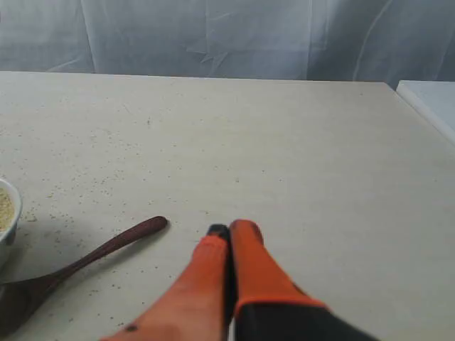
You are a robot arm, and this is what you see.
1. Distance, please: fingertips to the wooden spoon located at 106,248. Don't guess: give N/A if it isn't shown.
23.0 cm
